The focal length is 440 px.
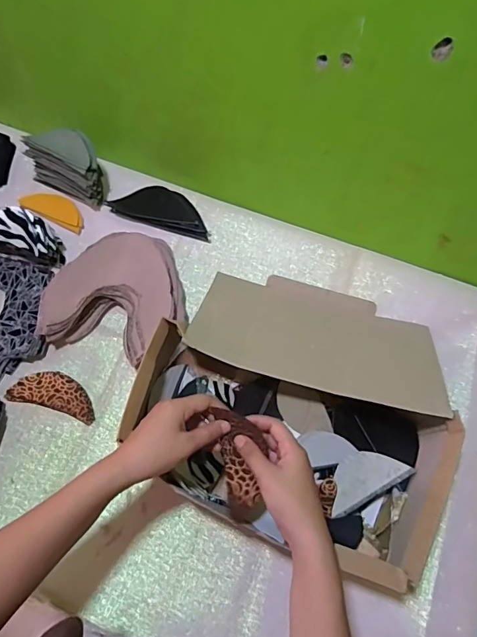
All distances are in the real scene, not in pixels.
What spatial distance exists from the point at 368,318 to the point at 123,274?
350 millimetres

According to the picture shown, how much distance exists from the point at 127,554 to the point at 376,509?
30.1 cm

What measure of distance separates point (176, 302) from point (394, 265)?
33.6cm

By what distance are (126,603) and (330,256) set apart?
1.758ft

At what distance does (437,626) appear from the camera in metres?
0.486

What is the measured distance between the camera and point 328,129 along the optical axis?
0.542 meters

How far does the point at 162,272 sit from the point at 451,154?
375mm

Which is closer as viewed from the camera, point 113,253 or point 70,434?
point 70,434

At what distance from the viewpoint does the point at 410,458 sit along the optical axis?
0.543m

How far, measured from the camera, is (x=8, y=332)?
56.8 cm

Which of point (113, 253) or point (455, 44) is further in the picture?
point (113, 253)

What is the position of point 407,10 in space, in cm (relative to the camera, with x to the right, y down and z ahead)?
(15.3, -28.2, 42.5)

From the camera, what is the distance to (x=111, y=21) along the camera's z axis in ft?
1.726

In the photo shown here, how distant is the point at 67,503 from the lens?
0.360m

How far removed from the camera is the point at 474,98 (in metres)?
0.459

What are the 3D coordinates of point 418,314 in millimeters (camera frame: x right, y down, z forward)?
(258, -4, 658)

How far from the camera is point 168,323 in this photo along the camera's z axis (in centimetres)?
51.8

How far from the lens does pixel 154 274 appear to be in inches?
23.77

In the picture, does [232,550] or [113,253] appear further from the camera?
[113,253]

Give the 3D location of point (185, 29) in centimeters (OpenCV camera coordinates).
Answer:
(-6.3, -32.8, 50.4)

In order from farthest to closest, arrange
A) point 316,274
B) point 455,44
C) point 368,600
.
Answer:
point 316,274 → point 368,600 → point 455,44

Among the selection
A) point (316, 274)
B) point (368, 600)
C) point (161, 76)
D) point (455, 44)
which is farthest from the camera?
point (316, 274)

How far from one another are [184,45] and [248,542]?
59.0 centimetres
